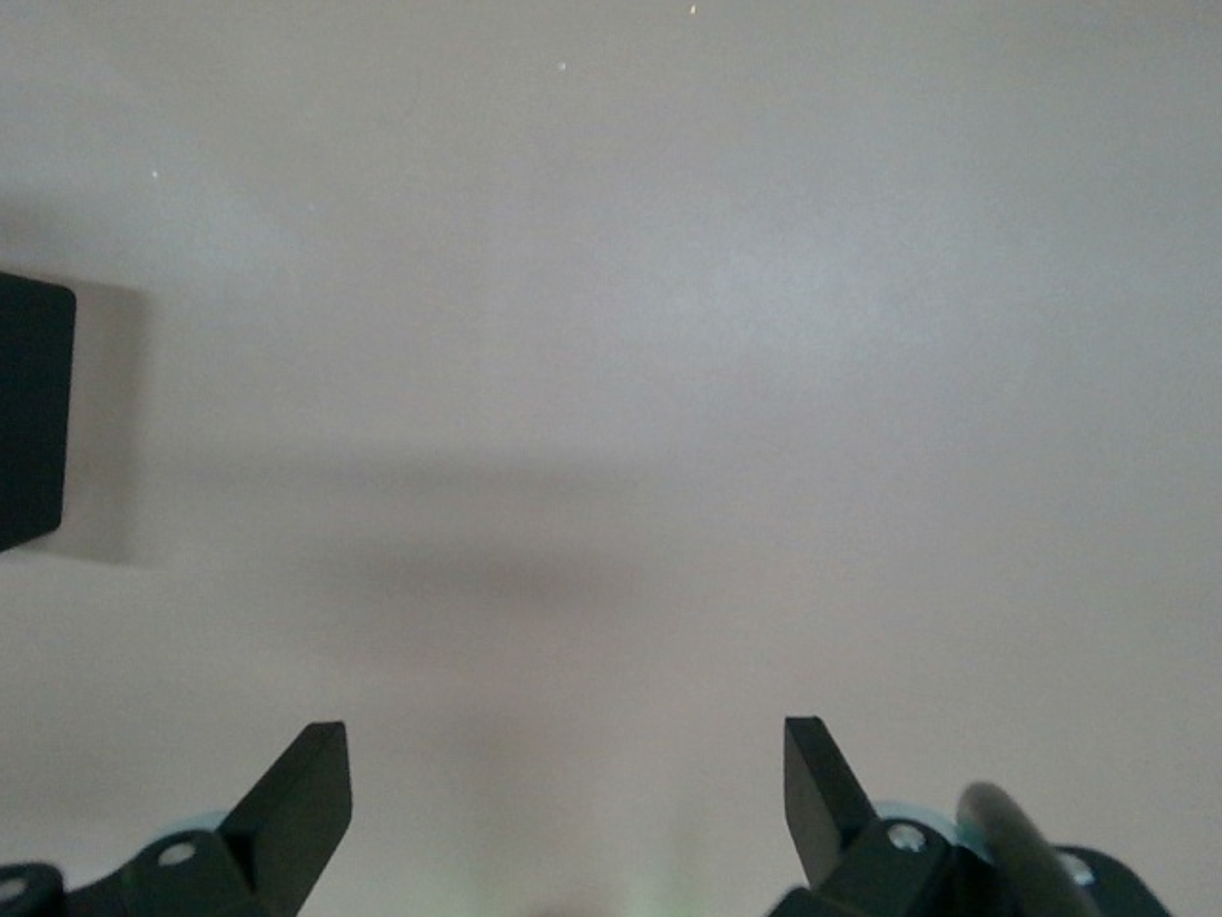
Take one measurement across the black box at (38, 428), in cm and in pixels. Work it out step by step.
Physical span ≈ 22.0 cm
Edge pixels: (38, 283), (38, 535)
Span in the image = 535 - 283 = 252 px
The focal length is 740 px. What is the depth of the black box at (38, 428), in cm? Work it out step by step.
Depth = focal length · physical span / span in the image = 740 · 22.0 / 252 = 64.6 cm
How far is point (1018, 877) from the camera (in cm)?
10.2
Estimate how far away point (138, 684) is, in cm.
69.6
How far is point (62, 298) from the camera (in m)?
0.630
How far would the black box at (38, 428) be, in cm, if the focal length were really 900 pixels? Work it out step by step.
Depth = focal length · physical span / span in the image = 900 · 22.0 / 252 = 78.6 cm
